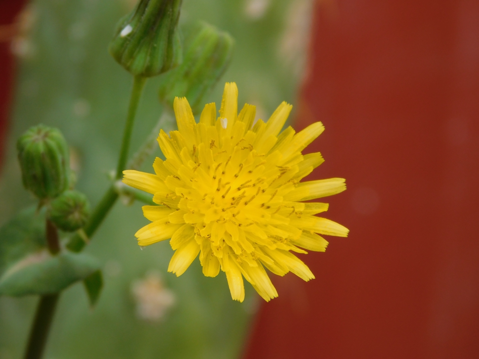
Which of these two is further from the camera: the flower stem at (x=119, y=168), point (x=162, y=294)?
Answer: Point (x=162, y=294)
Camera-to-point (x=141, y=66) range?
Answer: Roughly 2.8 inches
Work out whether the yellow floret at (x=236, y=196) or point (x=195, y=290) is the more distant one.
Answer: Point (x=195, y=290)
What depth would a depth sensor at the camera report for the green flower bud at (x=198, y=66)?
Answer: Roughly 3.0 inches
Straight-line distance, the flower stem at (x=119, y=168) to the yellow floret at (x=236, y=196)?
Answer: Roughly 0.5 inches
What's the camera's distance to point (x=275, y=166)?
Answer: Roughly 2.8 inches
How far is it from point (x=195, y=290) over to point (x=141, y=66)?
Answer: Roughly 1.6 inches
